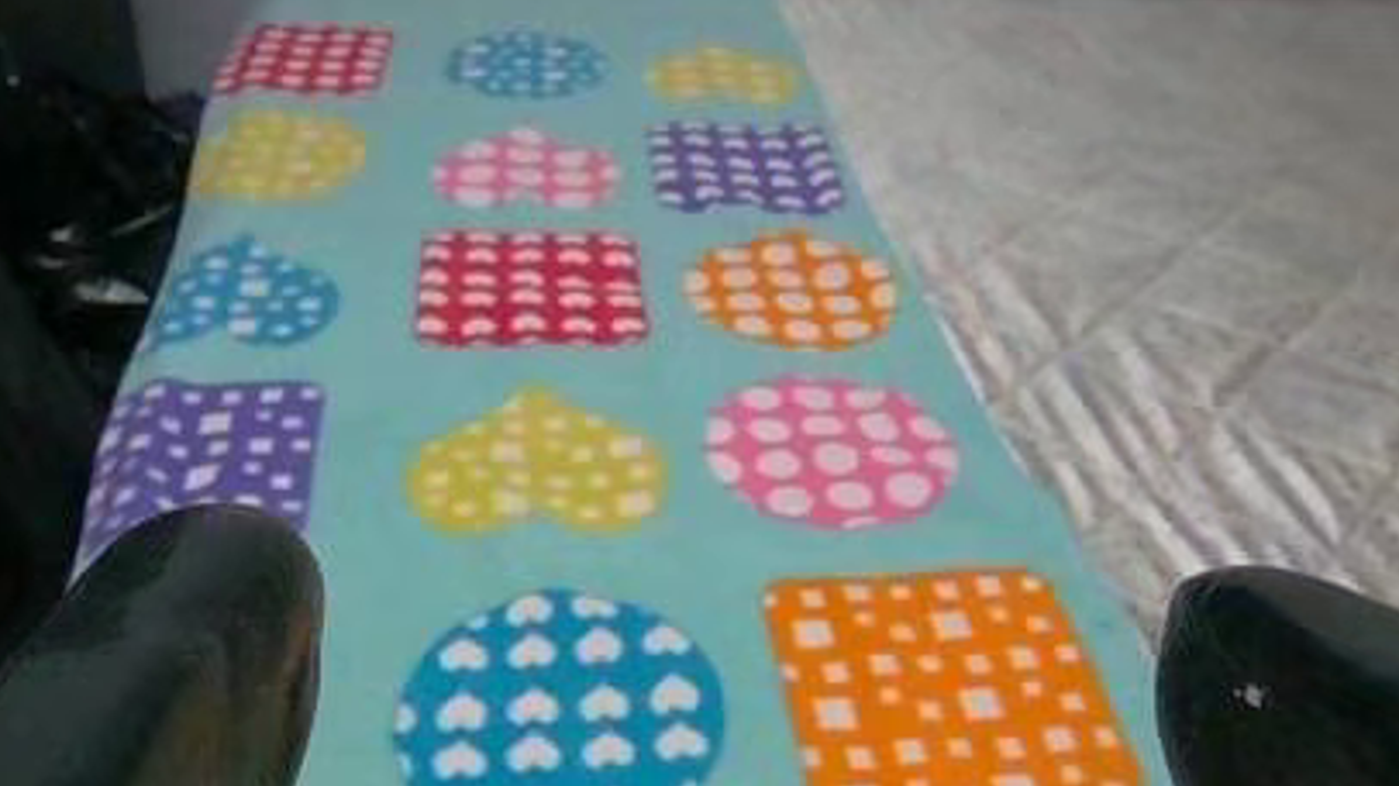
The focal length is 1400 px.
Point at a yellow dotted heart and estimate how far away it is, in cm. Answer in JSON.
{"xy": [539, 456], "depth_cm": 70.6}
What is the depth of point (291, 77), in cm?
104.2
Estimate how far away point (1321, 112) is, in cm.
114.9
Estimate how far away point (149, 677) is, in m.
0.07
